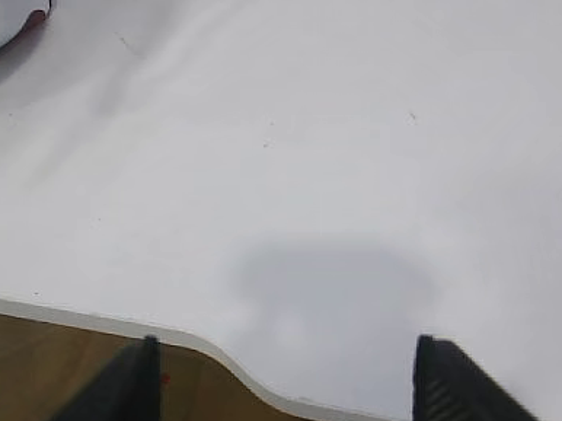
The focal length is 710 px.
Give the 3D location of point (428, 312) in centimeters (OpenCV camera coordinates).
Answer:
(7.4, 5.1, 35.7)

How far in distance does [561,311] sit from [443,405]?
0.284 metres

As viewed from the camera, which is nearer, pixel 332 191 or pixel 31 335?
pixel 332 191

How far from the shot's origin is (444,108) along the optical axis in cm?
45.1

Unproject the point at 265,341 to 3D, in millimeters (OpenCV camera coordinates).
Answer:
(-7, 64, 348)

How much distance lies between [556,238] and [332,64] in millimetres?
185

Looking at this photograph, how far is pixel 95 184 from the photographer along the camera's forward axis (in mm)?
413

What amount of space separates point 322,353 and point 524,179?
0.164 meters

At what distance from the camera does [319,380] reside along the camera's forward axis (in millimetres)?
335

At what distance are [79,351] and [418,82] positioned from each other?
101.5cm

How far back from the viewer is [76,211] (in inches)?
15.79

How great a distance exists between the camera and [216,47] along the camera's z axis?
49.0 centimetres

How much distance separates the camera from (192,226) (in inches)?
15.49

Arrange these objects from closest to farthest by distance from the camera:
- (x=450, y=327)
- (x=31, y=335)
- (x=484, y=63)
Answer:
(x=450, y=327), (x=484, y=63), (x=31, y=335)

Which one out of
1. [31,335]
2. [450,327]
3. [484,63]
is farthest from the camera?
[31,335]

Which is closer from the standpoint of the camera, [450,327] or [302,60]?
[450,327]

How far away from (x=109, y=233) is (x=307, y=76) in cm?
17.0

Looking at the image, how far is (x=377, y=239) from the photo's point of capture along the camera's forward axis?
0.386m

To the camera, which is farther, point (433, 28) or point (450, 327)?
point (433, 28)

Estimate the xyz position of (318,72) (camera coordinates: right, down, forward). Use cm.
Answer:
(2.4, -9.1, 47.4)

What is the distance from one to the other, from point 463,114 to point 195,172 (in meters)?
0.170

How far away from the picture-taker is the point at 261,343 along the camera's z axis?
34.8 centimetres

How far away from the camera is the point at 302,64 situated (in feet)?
1.568
